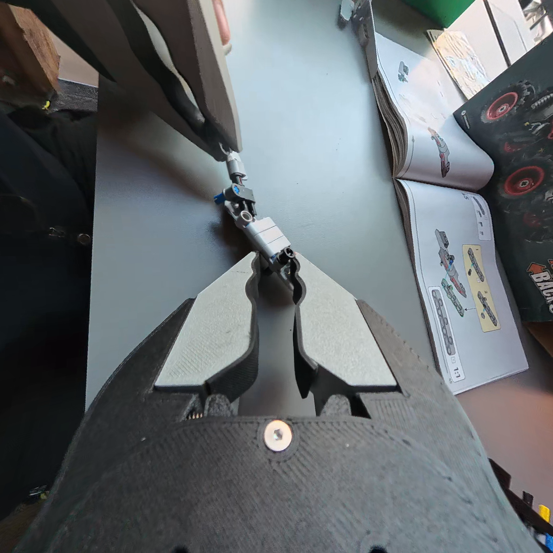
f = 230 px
The depth of the surface at <81, 229> is 23 centimeters.
Comparing how far the surface at <303, 310> and the surface at <527, 162> are from the camera, the nearer is the surface at <303, 310>.
Comparing the surface at <76, 306> with the surface at <227, 266>, the object at greater depth is the surface at <76, 306>.
Looking through the camera, the surface at <477, 250> is about 24 centimeters away.
